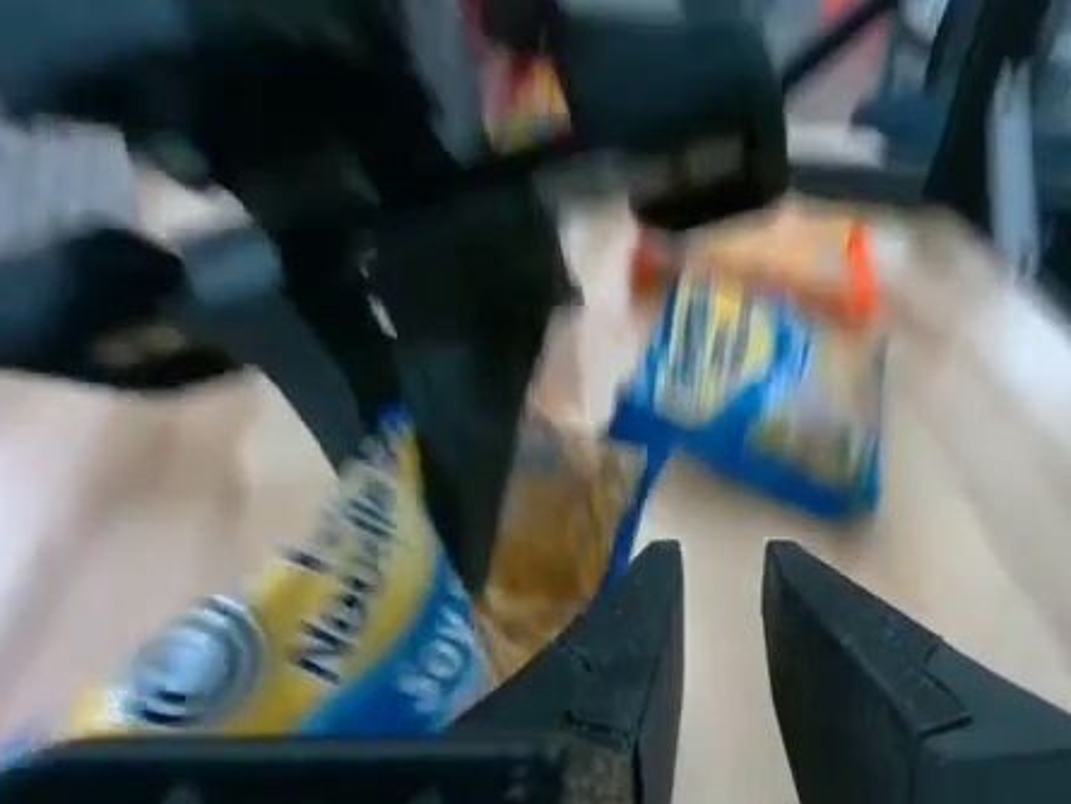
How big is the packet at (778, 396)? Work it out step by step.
True span ≈ 11.2 cm
Endpoints: (648, 346), (879, 436)
Span in the image = √((879 − 648)² + (436 − 346)²) = 248 px
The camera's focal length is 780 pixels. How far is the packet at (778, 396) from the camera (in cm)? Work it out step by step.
Depth = focal length × true span ÷ span in the image = 780 × 11.2 ÷ 248 = 35.2 cm
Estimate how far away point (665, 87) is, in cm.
14.1
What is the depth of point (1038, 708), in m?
0.06
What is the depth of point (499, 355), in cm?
16.5
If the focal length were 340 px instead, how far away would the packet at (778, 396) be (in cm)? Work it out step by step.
Depth = focal length × true span ÷ span in the image = 340 × 11.2 ÷ 248 = 15.4 cm
